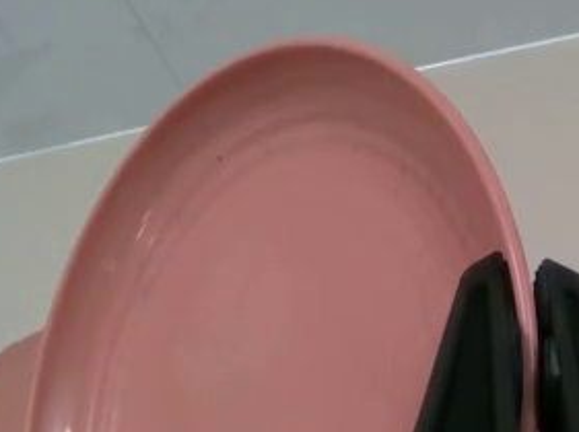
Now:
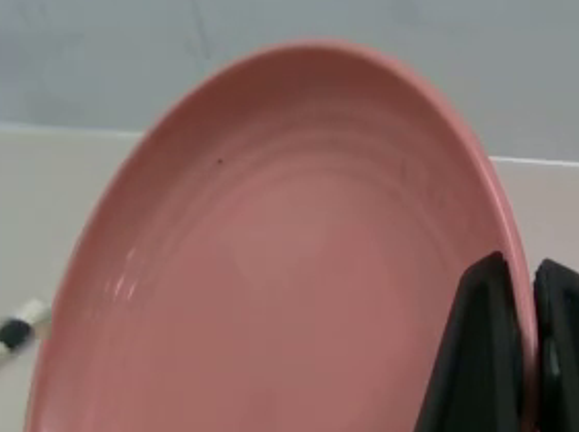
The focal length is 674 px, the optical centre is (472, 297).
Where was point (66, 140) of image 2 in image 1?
[40, 159]
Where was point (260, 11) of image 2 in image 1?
out of view
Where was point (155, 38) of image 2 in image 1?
[90, 27]
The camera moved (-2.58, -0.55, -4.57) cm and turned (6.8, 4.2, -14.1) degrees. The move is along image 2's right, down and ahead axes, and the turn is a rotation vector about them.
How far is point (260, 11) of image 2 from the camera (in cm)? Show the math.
In image 1: out of view, so can't triangulate
Estimated depth ~ 71.0 cm
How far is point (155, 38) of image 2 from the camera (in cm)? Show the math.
In image 1: (90, 27)
Lens distortion: small
With the camera's turn undone = (90, 27) rotated by (-6.8, -4.2, 14.1) degrees = (111, 18)
Disparity in x = 111 - 155 = -44 px
Pixels from centre = 111 - 472 = -361 px
Depth = (focal length * move right - pixels from centre * move ahead) / disparity = (674 * (-2.58) - (-361) * (-4.57)) / (-44) = (-1738.92 - 1649.77) / (-44) = -3388.69 / (-44) = 77.0 cm
